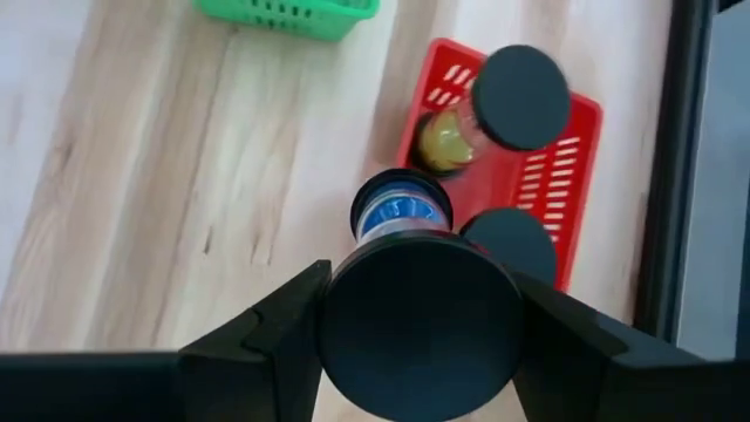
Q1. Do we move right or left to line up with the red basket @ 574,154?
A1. right

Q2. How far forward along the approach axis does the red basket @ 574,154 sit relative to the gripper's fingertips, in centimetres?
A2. approximately 13.3 cm

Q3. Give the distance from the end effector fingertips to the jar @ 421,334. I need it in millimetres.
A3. approximately 28 mm

